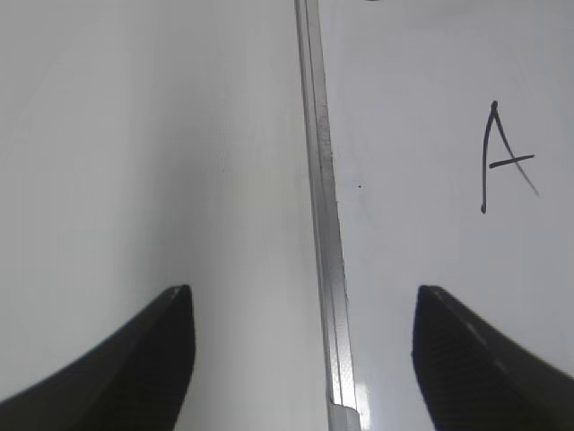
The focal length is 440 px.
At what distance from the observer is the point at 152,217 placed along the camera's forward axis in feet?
1.159

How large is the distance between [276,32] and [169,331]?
1.128ft

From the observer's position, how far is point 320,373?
32.8cm

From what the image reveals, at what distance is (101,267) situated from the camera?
13.54 inches

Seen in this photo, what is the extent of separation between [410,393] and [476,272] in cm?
10.3

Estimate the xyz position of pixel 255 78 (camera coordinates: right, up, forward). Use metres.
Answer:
(-0.028, 0.106, 0.383)

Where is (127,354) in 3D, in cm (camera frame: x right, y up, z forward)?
(-3.0, -2.9, 8.4)

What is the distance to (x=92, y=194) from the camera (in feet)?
1.171

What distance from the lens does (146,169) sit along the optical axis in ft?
1.190

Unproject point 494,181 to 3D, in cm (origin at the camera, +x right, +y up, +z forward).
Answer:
(16.7, 1.5, 35.7)

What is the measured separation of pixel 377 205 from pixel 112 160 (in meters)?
0.218

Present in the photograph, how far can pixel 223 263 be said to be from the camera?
0.346 meters

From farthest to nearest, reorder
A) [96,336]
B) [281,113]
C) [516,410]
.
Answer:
[281,113], [96,336], [516,410]

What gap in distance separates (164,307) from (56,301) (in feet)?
0.925

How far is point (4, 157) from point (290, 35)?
26.0 cm

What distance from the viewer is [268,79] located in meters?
0.383

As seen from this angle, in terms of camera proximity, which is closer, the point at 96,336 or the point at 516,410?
the point at 516,410

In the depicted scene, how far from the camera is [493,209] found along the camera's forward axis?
0.351m

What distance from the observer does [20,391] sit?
1.059ft

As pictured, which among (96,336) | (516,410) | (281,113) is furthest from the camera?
(281,113)

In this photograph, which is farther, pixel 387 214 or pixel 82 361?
pixel 387 214

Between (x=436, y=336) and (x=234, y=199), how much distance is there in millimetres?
269

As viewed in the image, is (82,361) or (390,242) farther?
(390,242)
